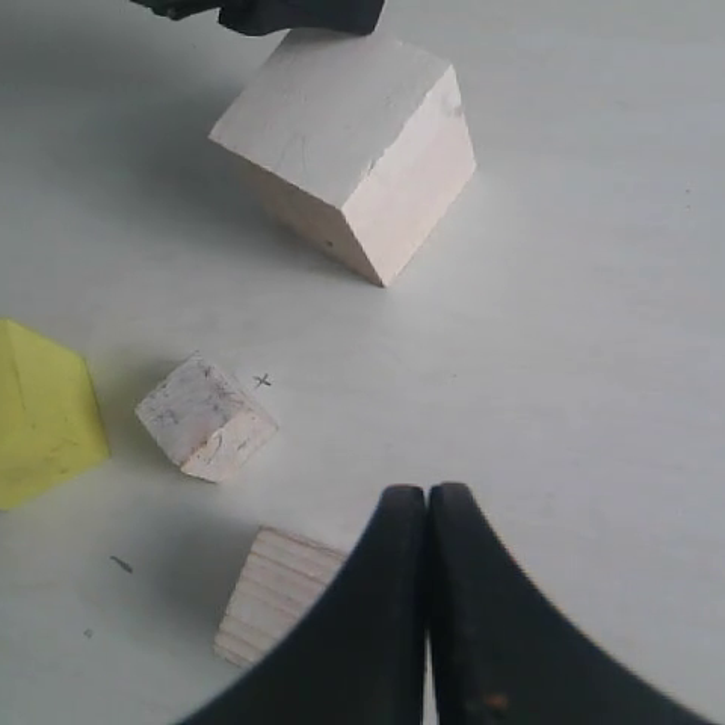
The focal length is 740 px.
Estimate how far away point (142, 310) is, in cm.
40.1
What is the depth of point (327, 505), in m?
0.342
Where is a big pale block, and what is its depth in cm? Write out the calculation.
Pixel: (348, 127)
Edge pixels: (263, 66), (449, 206)
Size in the image = √((449 - 263)² + (206 - 66)²) = 233 px
Physical size ≈ 11.0 cm
Depth = focal length · physical size / size in the image = 740 · 11.0 / 233 = 34.9 cm
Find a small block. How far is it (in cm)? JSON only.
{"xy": [287, 573], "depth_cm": 28.6}
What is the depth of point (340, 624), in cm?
7.8
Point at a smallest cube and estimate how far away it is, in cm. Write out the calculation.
Pixel: (200, 416)
Edge pixels: (164, 381), (244, 461)
Size in the image = √((244 - 164)² + (461 - 381)²) = 113 px
Physical size ≈ 5.3 cm
Depth = focal length · physical size / size in the image = 740 · 5.3 / 113 = 34.7 cm
